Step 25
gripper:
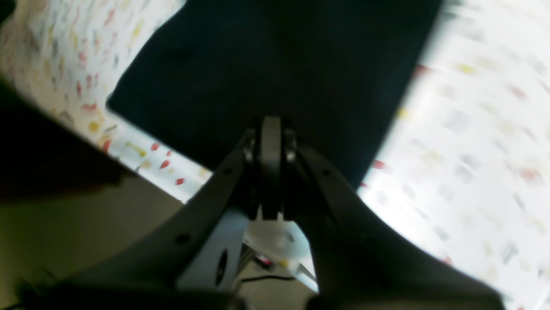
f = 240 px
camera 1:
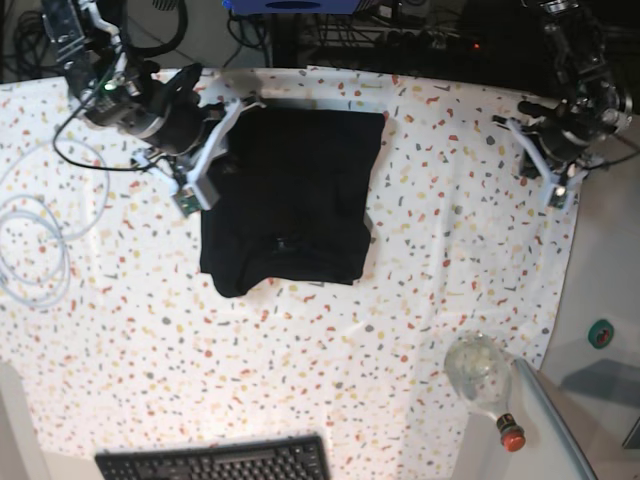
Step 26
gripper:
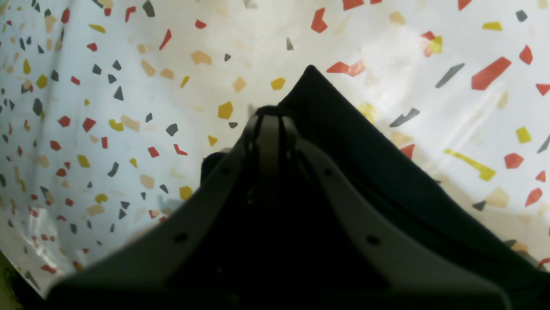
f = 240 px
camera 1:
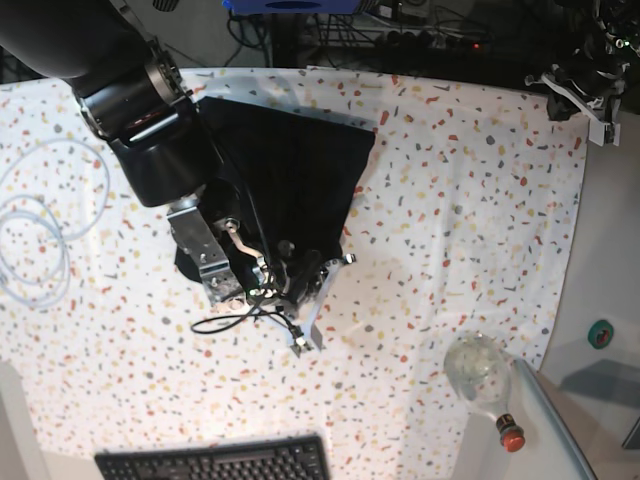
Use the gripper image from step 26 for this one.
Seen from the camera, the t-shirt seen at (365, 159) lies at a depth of 13.8 cm.
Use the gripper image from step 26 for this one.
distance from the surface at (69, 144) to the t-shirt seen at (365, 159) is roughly 23.6 cm
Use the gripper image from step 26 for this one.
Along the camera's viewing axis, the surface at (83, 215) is 21.0 cm out.
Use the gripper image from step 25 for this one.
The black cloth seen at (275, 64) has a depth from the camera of 21.2 cm.
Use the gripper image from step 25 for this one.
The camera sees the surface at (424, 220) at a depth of 18.4 cm.
